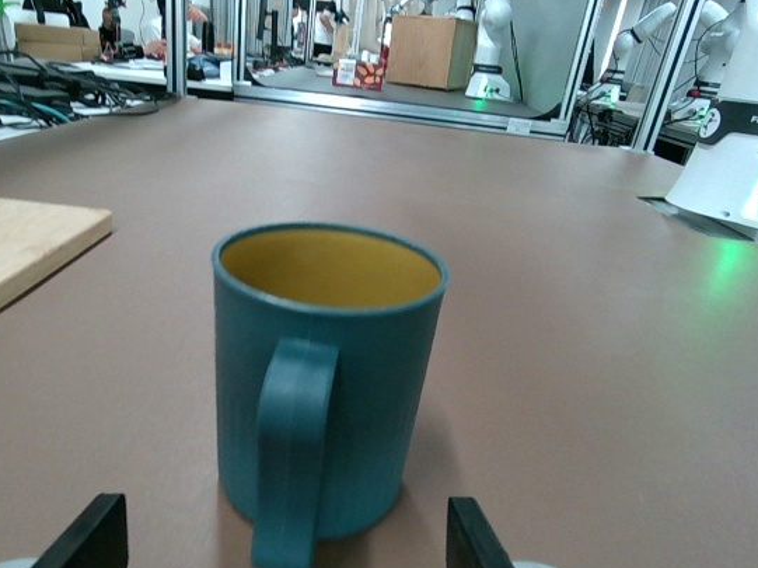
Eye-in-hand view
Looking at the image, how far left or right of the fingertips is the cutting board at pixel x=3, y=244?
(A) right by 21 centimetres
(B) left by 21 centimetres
B
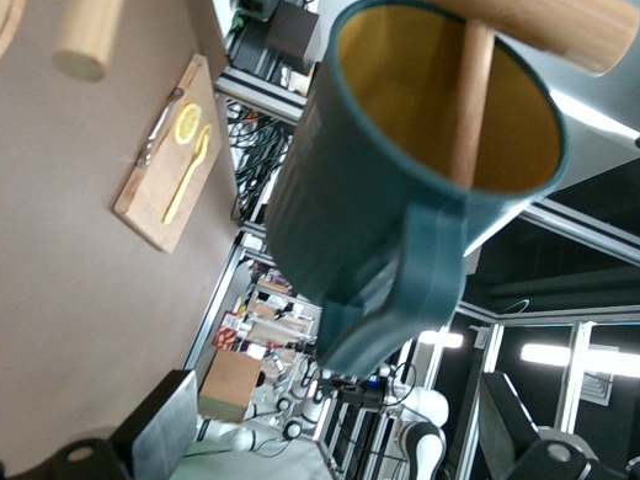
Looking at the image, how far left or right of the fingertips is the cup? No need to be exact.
Right by 1 centimetre
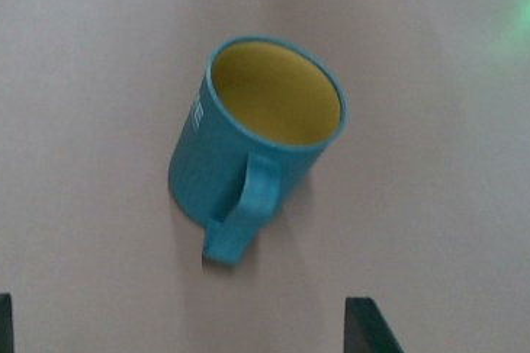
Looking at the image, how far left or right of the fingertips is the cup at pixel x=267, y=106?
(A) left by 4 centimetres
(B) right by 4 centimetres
B
